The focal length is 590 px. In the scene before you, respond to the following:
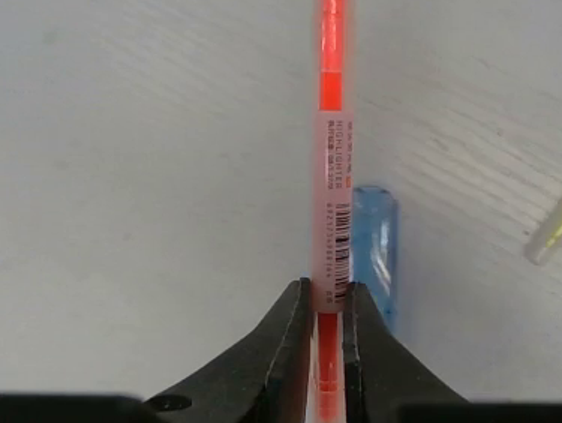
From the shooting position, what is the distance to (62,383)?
0.827ft

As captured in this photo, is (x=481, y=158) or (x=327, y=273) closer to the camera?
(x=327, y=273)

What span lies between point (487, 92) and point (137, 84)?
137 millimetres

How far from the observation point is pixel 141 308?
0.24m

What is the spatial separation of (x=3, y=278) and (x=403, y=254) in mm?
168

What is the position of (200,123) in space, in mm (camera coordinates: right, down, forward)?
(-31, -34, 237)

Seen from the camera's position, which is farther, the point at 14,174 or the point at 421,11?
the point at 14,174

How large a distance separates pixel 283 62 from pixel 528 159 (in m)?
0.10

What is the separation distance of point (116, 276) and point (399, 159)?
0.403 ft

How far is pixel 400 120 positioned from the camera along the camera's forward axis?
215 mm

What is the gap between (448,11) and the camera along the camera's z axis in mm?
211

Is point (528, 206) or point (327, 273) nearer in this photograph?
point (327, 273)

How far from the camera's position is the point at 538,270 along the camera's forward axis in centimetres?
20.0

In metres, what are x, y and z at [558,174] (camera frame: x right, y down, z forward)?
(0.098, -0.013, 0.198)

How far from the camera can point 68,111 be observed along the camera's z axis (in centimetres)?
25.4

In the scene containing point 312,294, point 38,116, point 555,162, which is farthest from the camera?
point 38,116

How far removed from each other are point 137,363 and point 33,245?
0.07 meters

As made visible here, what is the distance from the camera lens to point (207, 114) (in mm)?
236

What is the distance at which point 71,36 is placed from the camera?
0.25 m

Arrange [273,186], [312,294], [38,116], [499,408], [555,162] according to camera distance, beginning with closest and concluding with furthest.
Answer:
[499,408], [312,294], [555,162], [273,186], [38,116]

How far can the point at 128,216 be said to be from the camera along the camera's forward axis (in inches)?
9.64

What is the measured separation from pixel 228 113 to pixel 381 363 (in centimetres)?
16.0

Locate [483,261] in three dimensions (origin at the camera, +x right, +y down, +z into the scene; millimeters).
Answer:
(73, 18, 205)
